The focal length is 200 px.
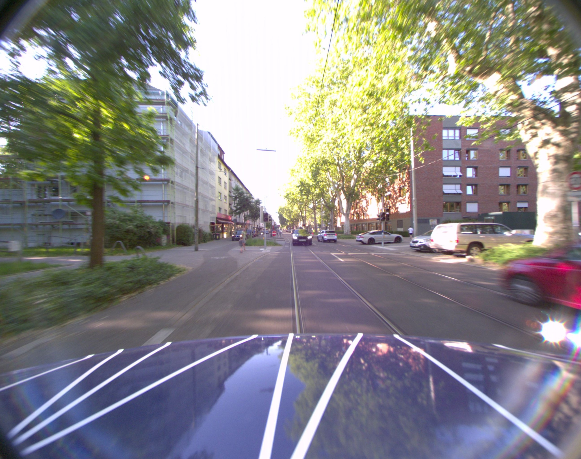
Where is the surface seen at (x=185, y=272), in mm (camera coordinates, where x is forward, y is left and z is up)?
(8457, 4401, -1669)

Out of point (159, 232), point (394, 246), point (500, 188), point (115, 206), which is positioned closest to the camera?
point (115, 206)

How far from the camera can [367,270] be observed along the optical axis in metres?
8.17

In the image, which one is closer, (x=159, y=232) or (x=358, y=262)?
(x=358, y=262)

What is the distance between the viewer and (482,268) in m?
8.33

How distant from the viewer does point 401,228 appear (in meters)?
35.4

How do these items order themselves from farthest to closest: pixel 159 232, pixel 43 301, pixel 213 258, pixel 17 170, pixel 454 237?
pixel 159 232, pixel 213 258, pixel 454 237, pixel 17 170, pixel 43 301

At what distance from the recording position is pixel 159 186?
1956cm

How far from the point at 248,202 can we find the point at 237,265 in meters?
30.3

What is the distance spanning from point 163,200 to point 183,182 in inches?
178

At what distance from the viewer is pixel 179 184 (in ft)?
67.3

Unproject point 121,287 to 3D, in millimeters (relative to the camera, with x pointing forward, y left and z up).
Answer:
(5340, 4463, -1462)

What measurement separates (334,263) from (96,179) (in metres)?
9.16

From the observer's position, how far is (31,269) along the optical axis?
8.05 m

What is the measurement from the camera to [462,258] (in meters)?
10.9

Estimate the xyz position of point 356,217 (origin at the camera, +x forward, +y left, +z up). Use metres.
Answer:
(58.75, -18.79, 4.02)

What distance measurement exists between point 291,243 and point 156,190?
14880 millimetres

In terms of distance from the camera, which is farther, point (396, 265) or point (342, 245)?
point (342, 245)

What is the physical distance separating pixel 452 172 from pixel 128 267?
145 feet

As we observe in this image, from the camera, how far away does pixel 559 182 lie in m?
7.55

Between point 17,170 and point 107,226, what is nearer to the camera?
point 17,170

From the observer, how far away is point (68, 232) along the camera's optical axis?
18011mm

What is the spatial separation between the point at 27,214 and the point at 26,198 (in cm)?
151
